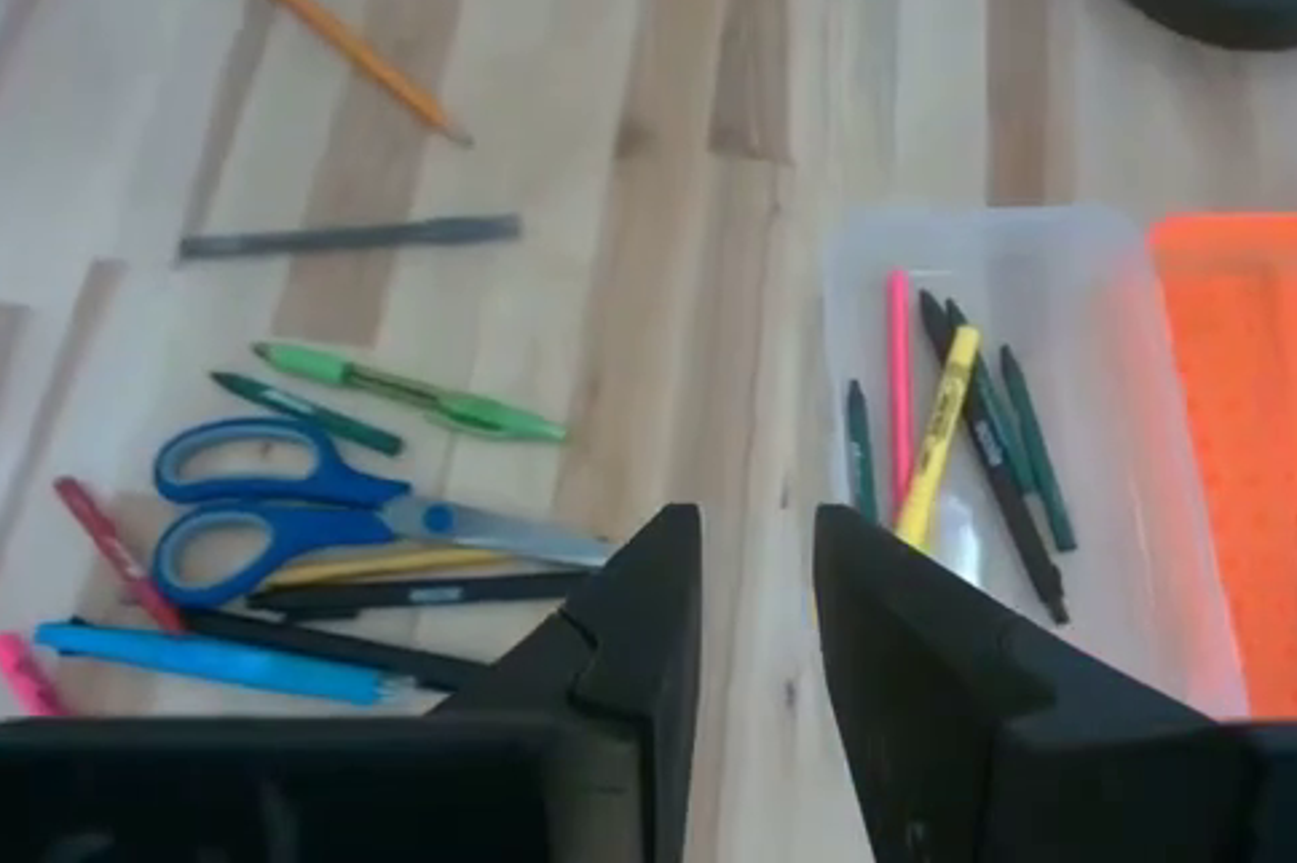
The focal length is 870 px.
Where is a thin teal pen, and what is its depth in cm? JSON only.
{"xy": [861, 454], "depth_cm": 35.2}
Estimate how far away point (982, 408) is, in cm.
35.5
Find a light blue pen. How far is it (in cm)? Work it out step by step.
Position in the image: (205, 660)
Edges: (39, 629), (395, 692)
Size in the image = √((395 − 39)² + (692 − 629)²) = 362 px
Real size ≈ 13.3 cm
Depth = focal length × real size ÷ size in the image = 870 × 13.3 ÷ 362 = 32.0 cm
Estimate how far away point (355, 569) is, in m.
0.336
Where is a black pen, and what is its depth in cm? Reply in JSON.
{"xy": [979, 424], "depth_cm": 35.2}
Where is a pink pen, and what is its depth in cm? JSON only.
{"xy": [25, 679], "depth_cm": 32.1}
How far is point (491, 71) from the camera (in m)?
0.420
